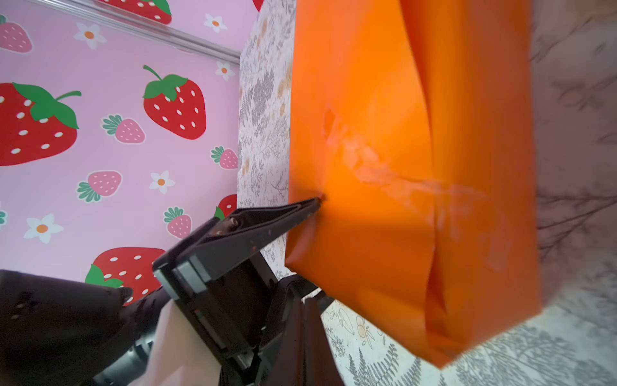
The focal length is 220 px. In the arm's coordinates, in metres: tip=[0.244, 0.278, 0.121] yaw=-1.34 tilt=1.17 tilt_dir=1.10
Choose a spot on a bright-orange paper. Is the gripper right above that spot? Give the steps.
Bright-orange paper: pixel (412, 135)
Where the gripper would land: (442, 280)
Error right in the image ≈ 0.042 m (measured parallel to the ground, though from here the point appears left of the landing spot)
Error up in the image ≈ 0.065 m
Image right, in the arm's axes = (cos(yaw), sin(yaw)) = (cos(-1.34), sin(-1.34)) = (0.229, -0.973)
Image up, in the arm's axes = (-sin(yaw), cos(yaw)) = (0.973, 0.229)
Move = error right * image right + error up * image up = 0.042 * (0.229, -0.973) + 0.065 * (0.973, 0.229) = (0.073, -0.026) m
Target = tip + move = (0.244, 0.278) + (0.073, -0.026) = (0.317, 0.252) m
Distance to move = sqrt(0.073^2 + (-0.026)^2) = 0.077 m
Lined up (within 0.02 m)? 0.077 >= 0.02, so no
